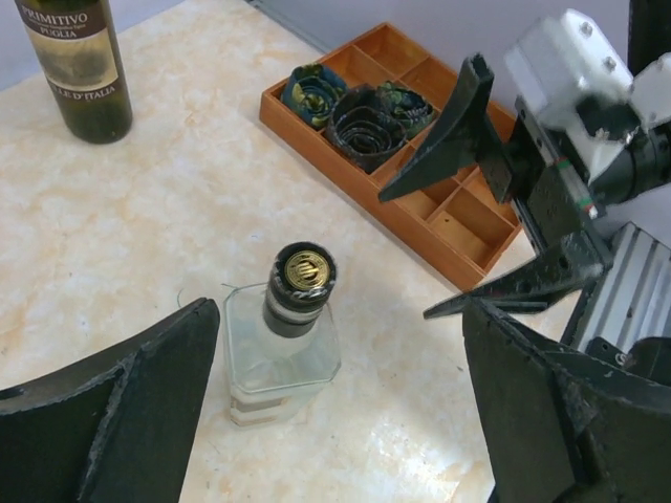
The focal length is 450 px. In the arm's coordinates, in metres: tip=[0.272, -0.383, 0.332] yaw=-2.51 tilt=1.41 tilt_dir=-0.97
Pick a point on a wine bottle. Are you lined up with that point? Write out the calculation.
Wine bottle: pixel (70, 28)
Where the gripper would land, going straight down: (276, 444)
Error right in the image ≈ -0.216 m
Error up in the image ≈ 0.311 m
Image right, in the arm's axes = (cos(yaw), sin(yaw)) = (cos(-2.51), sin(-2.51)) = (-0.807, -0.590)
Image up, in the arm's axes = (-sin(yaw), cos(yaw)) = (0.590, -0.807)
Move = error right * image right + error up * image up = -0.216 * (-0.807, -0.590) + 0.311 * (0.590, -0.807) = (0.358, -0.124) m
Goal = tip + move = (0.272, -0.383) + (0.358, -0.124) = (0.630, -0.507) m
Length of the move = sqrt(0.358^2 + (-0.124)^2) = 0.379 m
Lined up (within 0.02 m)? 0.379 >= 0.02, so no
